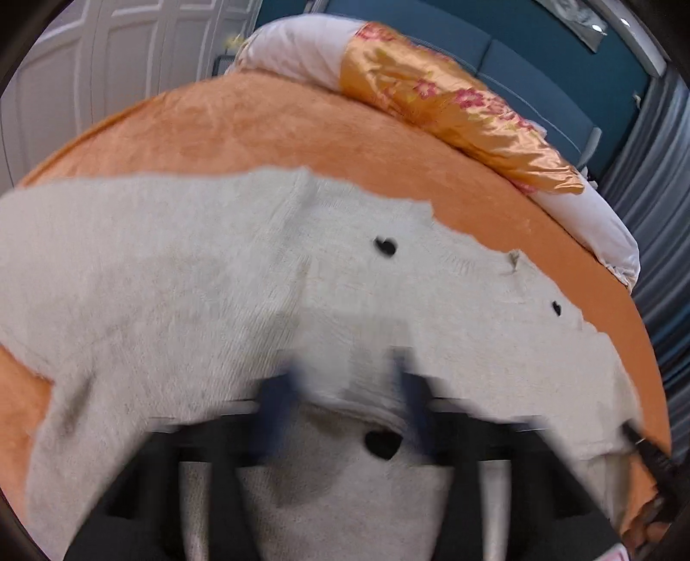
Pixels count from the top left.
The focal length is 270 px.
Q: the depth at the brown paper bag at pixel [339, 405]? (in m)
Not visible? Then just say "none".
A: none
